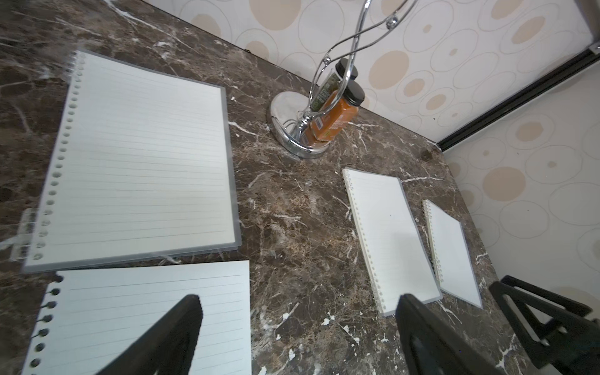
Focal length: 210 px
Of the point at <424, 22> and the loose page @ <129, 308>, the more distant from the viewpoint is the point at <424, 22>.
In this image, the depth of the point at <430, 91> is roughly 25 inches.
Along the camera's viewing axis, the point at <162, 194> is 10 inches out.
